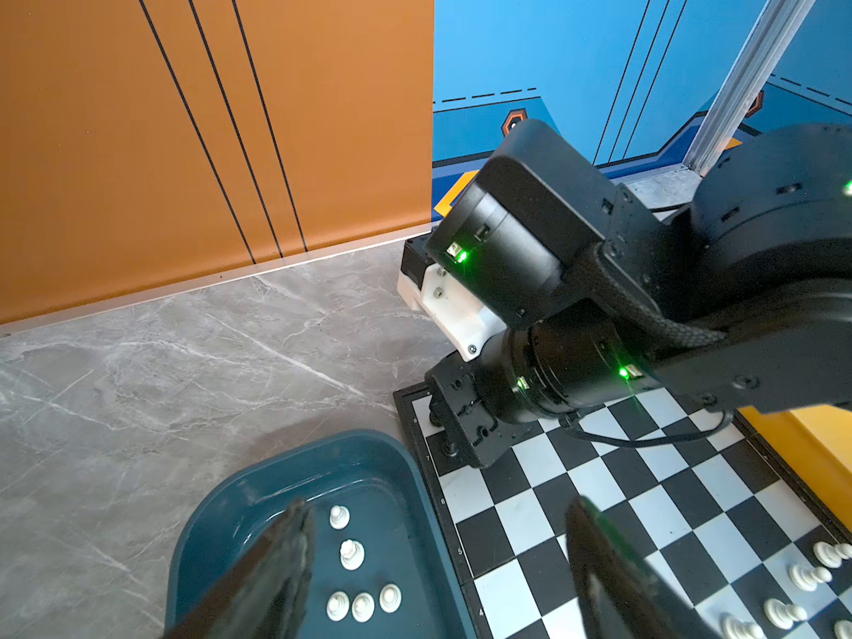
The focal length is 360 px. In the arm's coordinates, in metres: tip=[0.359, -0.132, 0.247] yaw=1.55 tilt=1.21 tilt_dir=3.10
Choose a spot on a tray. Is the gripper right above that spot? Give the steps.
Tray: pixel (252, 499)
Spot straight below the gripper: (424, 614)
Gap right in the image ≈ -0.134 m
Gap up in the image ≈ 0.066 m
Image right, in the arm's axes = (cos(yaw), sin(yaw)) = (cos(1.55), sin(1.55)) = (0.021, 1.000)
Image up, in the arm's axes = (-sin(yaw), cos(yaw)) = (-1.000, 0.021)
Move = gap right × image right + gap up × image up = -0.134 × (0.021, 1.000) + 0.066 × (-1.000, 0.021) = (-0.069, -0.133) m
Target = tip + move = (0.359, -0.132) + (-0.069, -0.133) = (0.290, -0.265) m
Distance to move = √((-0.069)² + (-0.133)²) = 0.150 m
Lined up (within 0.02 m)? 0.150 ≥ 0.02, so no
